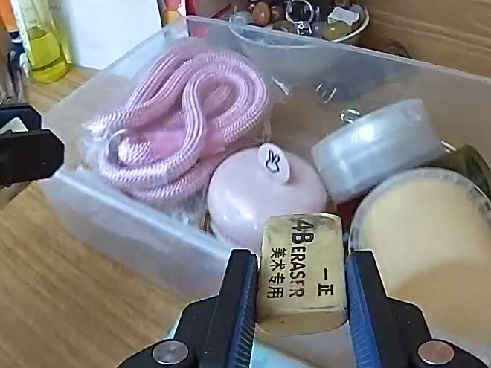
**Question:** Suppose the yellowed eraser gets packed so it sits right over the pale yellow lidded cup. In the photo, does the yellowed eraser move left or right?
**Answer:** right

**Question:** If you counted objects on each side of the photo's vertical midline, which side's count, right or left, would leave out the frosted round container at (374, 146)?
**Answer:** left

